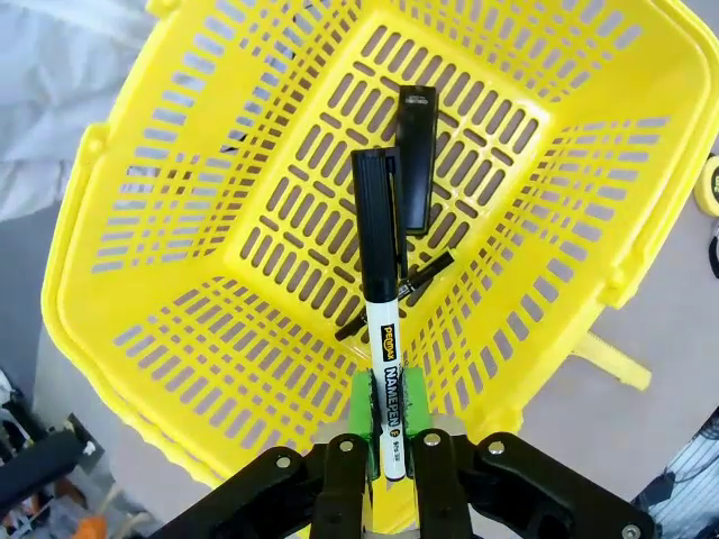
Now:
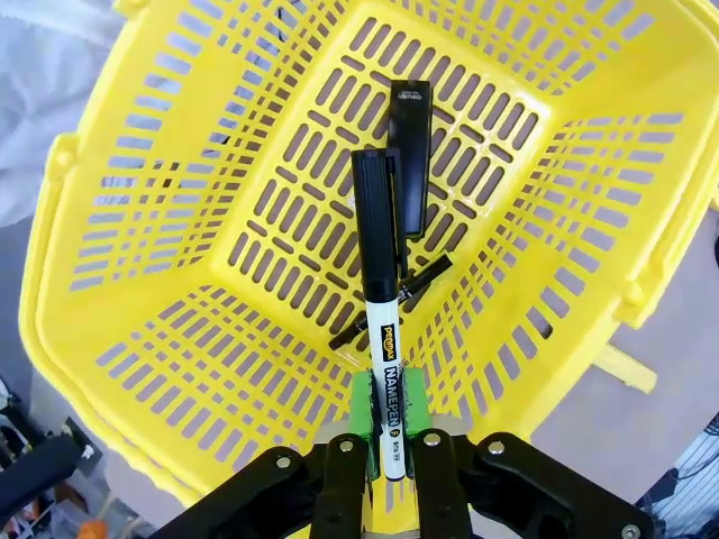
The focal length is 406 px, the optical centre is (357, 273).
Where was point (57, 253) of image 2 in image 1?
[83, 235]
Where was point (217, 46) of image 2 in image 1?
[239, 48]
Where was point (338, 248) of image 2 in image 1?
[346, 244]
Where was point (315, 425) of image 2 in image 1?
[320, 408]
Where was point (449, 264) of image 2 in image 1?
[451, 260]
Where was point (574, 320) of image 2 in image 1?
[562, 304]
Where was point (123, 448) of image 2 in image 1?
[138, 424]
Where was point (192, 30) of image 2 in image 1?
[217, 34]
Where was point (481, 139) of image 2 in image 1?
[483, 143]
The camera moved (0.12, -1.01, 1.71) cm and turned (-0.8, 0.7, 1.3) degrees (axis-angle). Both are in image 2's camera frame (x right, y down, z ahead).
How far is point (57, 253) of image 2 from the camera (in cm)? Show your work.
Same point in image 1: (83, 235)
Lens distortion: too large to triangulate
Depth ≈ 18.1 cm
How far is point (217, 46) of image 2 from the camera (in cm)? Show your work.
Same point in image 1: (239, 48)
Lens distortion: too large to triangulate
Depth ≈ 19.7 cm
